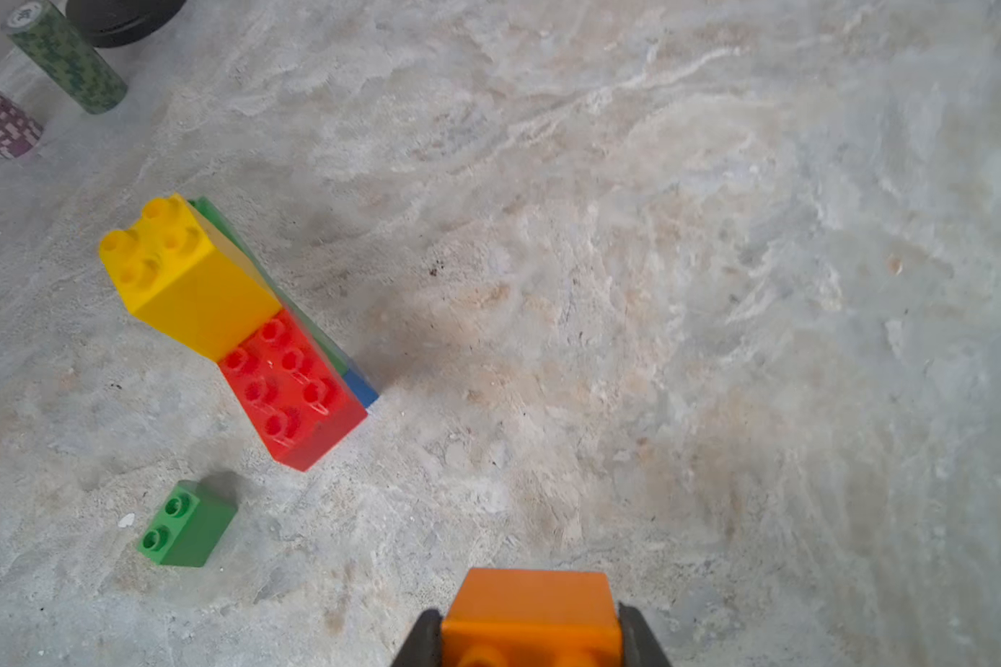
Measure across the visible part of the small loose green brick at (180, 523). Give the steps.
Physical span ≈ 3.3 cm
Opposite edges: (159, 510), (215, 545)
Span in the image = sqrt((215 - 159)^2 + (545 - 510)^2) = 66 px
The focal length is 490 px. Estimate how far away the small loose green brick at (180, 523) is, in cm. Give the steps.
Depth = focal length * physical span / span in the image = 490 * 3.3 / 66 = 24.5 cm
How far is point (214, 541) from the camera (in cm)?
25.8
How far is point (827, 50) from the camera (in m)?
0.342
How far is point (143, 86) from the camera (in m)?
0.426
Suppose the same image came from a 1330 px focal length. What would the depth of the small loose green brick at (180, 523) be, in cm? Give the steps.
Depth = focal length * physical span / span in the image = 1330 * 3.3 / 66 = 66.5 cm
